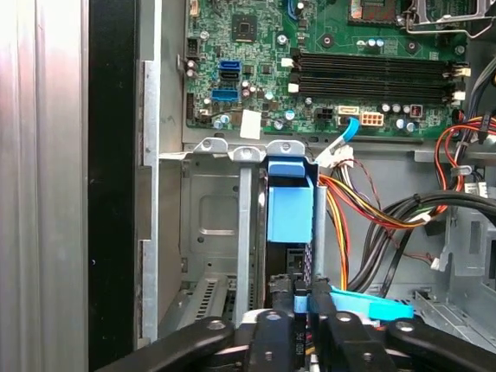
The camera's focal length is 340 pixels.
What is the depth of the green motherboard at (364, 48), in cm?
29.5
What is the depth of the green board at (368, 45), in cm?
29.8
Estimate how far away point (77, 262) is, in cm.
31.2
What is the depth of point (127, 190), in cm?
14.0
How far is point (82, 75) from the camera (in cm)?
30.4
